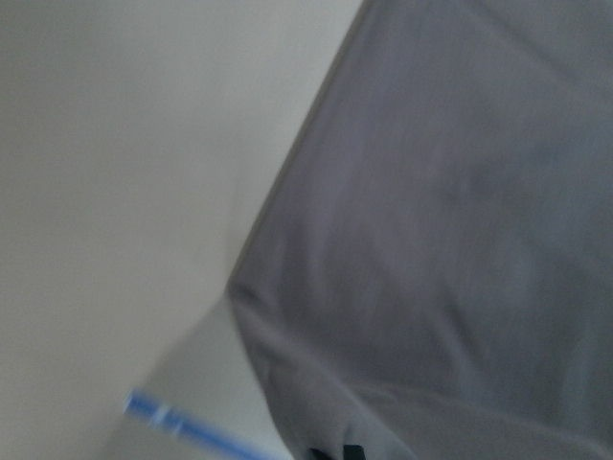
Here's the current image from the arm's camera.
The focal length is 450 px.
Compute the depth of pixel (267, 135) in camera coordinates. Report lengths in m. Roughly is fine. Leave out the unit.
0.27
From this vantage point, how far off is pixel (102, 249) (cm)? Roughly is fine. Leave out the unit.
25
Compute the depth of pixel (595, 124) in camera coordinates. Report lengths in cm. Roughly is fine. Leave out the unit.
32
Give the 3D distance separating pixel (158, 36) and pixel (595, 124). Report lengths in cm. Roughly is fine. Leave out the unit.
30
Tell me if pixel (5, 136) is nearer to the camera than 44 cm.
yep
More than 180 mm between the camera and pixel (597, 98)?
yep
